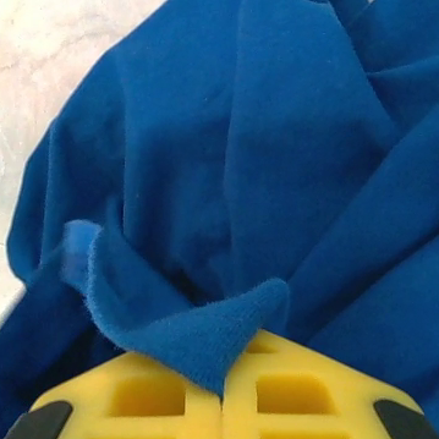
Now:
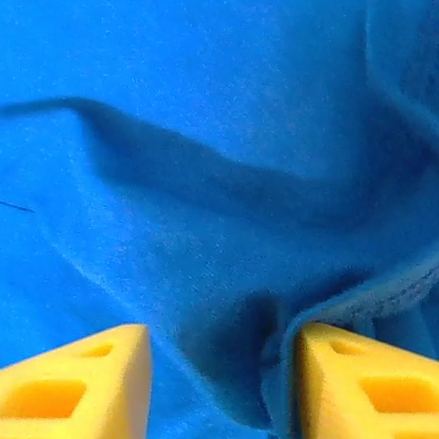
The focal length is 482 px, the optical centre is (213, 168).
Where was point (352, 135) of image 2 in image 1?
out of view
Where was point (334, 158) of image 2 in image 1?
out of view
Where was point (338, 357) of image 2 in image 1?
on the gripper
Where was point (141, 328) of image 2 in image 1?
on the gripper
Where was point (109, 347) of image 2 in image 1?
on the gripper
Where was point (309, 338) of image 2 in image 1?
on the gripper
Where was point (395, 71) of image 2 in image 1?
out of view
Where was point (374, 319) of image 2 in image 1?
on the gripper
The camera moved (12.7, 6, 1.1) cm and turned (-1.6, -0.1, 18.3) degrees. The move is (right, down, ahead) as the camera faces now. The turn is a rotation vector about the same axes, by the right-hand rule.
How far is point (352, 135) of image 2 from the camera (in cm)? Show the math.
Match in image 1: out of view, so can't triangulate
Depth ≈ 11.8 cm
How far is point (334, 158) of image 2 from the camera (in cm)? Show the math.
Match in image 1: out of view, so can't triangulate
Depth ≈ 11.9 cm
